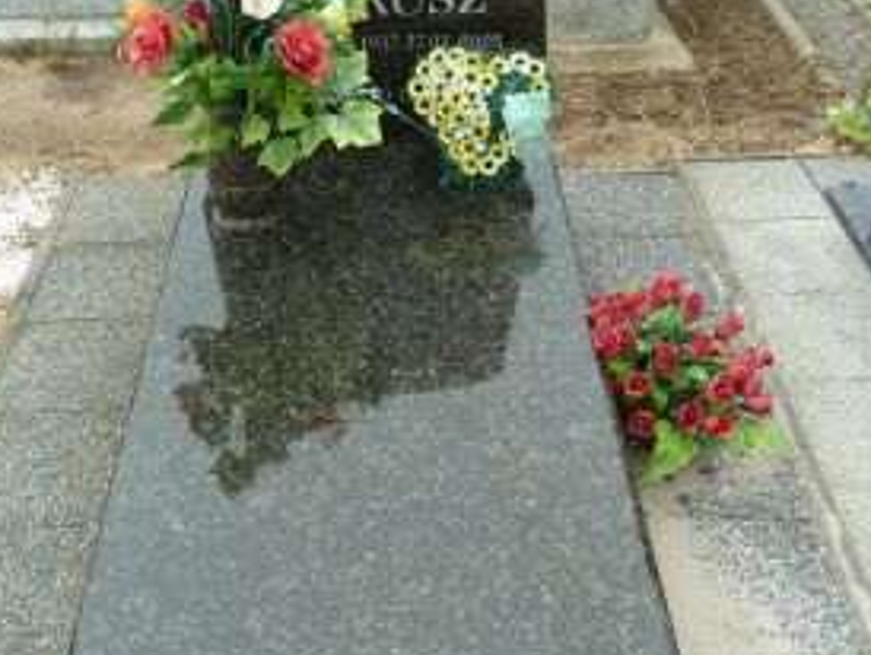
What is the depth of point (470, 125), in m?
2.218
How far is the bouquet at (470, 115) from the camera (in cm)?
228.3
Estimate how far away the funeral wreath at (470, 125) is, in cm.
228.3
